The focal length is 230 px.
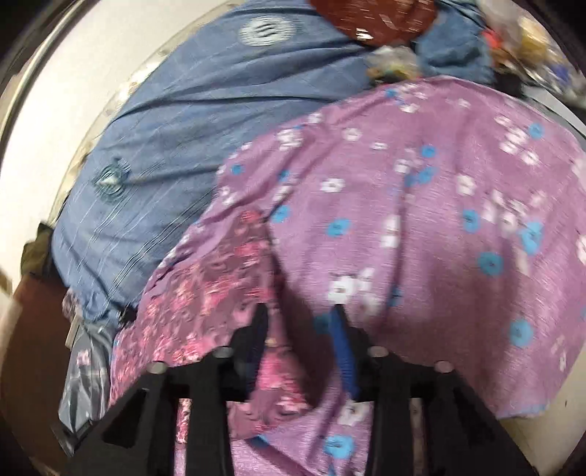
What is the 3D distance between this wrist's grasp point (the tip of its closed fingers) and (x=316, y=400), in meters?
0.089

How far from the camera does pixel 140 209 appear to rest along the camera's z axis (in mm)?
473

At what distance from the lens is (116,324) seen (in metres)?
0.544

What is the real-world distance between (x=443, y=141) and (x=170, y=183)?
21.37 inches

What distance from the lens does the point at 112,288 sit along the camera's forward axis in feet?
1.728

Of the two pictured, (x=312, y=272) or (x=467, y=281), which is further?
(x=312, y=272)

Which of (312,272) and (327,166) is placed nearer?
(312,272)

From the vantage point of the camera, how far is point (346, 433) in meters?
0.126

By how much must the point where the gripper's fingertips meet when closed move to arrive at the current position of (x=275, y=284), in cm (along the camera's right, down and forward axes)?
(-2.1, 0.0, 10.5)

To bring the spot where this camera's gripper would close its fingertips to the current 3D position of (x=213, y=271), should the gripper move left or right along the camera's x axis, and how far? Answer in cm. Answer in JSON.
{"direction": "left", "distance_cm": 11.2}

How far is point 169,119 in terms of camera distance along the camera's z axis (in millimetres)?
401

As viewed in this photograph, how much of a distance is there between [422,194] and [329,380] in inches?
7.61

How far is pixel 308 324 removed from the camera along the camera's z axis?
196mm

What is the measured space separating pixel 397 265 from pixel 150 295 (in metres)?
0.589

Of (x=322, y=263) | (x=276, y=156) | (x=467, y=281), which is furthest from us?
(x=276, y=156)

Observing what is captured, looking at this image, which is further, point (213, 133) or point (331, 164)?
point (213, 133)

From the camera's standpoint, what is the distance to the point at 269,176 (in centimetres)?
39.6

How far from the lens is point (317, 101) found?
0.416 m

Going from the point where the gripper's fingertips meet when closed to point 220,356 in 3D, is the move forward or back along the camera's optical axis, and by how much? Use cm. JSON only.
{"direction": "back", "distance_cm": 5.5}

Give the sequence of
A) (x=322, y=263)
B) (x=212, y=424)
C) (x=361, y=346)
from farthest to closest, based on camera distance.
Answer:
(x=322, y=263)
(x=361, y=346)
(x=212, y=424)

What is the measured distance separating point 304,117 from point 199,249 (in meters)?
0.347

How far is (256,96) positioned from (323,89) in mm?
152

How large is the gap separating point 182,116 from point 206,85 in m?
0.091

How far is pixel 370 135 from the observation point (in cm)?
30.5

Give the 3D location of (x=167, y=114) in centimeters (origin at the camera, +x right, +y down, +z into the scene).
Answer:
(-30.3, -32.3, 39.5)

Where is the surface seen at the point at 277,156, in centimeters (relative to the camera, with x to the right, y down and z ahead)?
(-3.2, -17.3, 39.0)

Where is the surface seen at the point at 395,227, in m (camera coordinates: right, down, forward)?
(0.095, -0.021, 0.196)
